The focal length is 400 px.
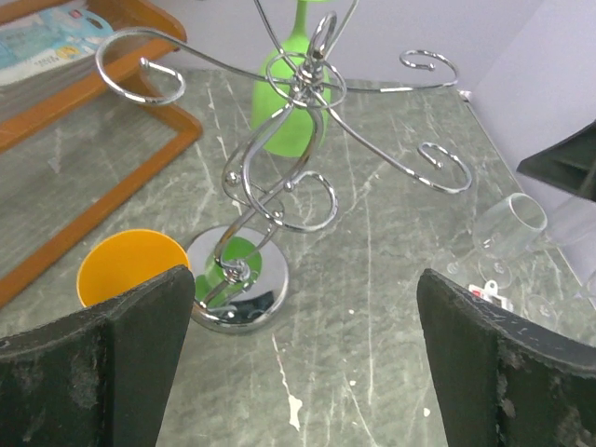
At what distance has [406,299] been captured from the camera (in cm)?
58.8

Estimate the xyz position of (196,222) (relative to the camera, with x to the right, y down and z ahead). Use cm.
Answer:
(-13.7, -0.2, 55.7)

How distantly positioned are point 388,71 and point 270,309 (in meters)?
0.602

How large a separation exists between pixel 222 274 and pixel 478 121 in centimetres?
72.3

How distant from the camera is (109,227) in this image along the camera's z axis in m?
0.516

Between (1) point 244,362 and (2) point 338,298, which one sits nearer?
(1) point 244,362

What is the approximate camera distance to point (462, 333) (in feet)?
0.327

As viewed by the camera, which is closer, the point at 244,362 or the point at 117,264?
the point at 117,264

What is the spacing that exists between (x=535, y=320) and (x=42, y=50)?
77.2 centimetres

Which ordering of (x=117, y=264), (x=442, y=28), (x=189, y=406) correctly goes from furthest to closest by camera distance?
(x=442, y=28), (x=189, y=406), (x=117, y=264)

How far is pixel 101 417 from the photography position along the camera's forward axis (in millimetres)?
89

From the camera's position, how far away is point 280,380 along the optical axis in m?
0.477

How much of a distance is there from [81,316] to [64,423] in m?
0.028

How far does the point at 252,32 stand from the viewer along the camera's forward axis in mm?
693

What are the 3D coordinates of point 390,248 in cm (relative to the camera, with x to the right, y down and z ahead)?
(14.8, 3.9, 63.1)

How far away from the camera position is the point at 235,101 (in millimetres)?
702

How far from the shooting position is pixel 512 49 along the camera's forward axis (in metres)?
0.865

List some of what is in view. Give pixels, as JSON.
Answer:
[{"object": "wine glass rack", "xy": [245, 298]}, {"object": "orange wine glass", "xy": [128, 265]}]
